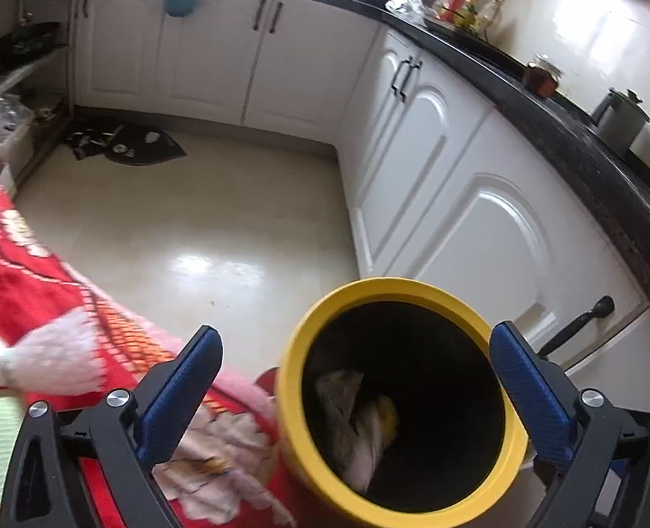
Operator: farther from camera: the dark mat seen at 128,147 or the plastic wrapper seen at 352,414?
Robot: The dark mat is further.
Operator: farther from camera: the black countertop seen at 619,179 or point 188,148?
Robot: Point 188,148 is further.
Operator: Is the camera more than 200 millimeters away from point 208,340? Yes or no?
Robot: No.
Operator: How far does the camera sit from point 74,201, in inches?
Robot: Roughly 34.7 inches from the viewpoint.
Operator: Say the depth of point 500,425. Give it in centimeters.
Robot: The depth is 29.4 centimeters.
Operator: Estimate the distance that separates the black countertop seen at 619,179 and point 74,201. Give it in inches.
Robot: approx 52.6 inches
